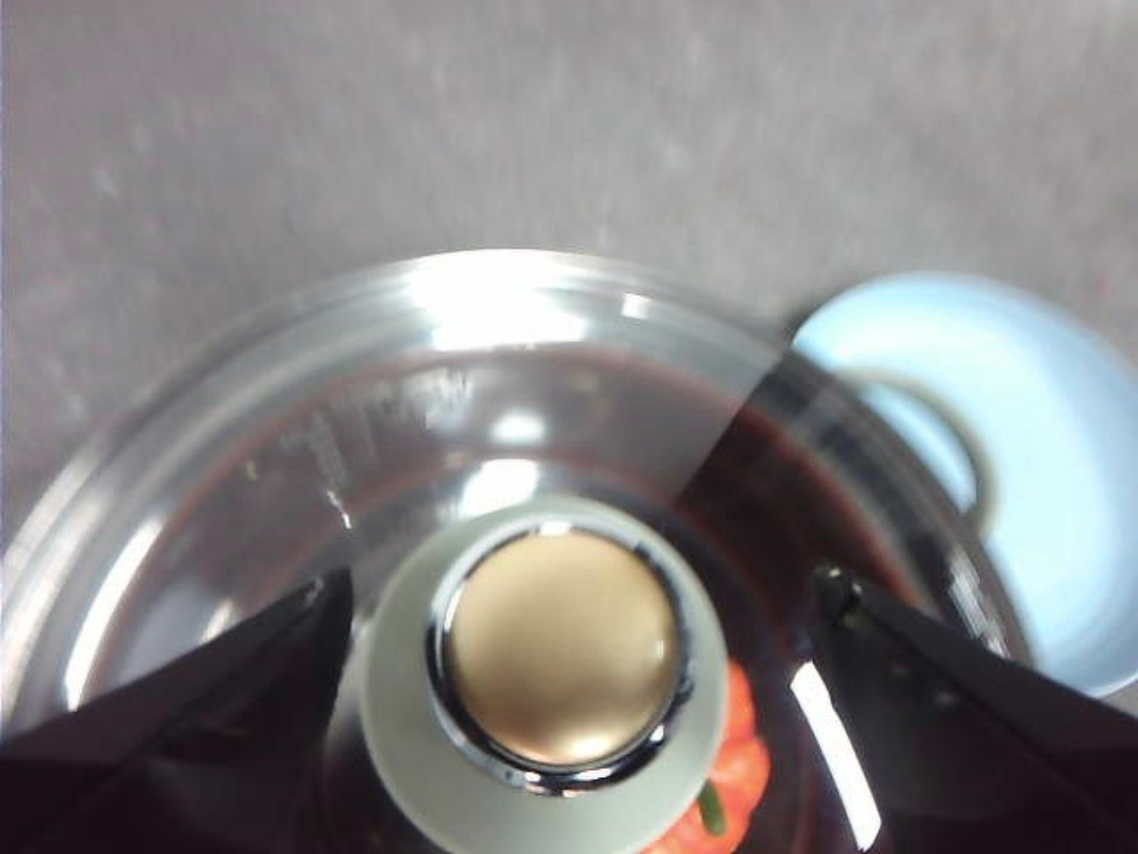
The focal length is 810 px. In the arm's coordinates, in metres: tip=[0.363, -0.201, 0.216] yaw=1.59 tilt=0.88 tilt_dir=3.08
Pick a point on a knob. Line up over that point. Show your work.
Knob: pixel (562, 650)
Where the gripper would land: (578, 602)
Error right in the image ≈ -0.003 m
Error up in the image ≈ -0.008 m
Image right, in the arm's axes = (cos(yaw), sin(yaw)) = (cos(1.59), sin(1.59)) = (-0.019, 1.000)
Image up, in the arm's axes = (-sin(yaw), cos(yaw)) = (-1.000, -0.019)
Move = error right * image right + error up * image up = -0.003 * (-0.019, 1.000) + (-0.008) * (-1.000, -0.019) = (0.008, -0.003) m
Target = tip + move = (0.363, -0.201) + (0.008, -0.003) = (0.371, -0.204) m
Distance to move = sqrt(0.008^2 + (-0.003)^2) = 0.009 m
Lined up already (within 0.02 m)? 0.009 < 0.02, so yes
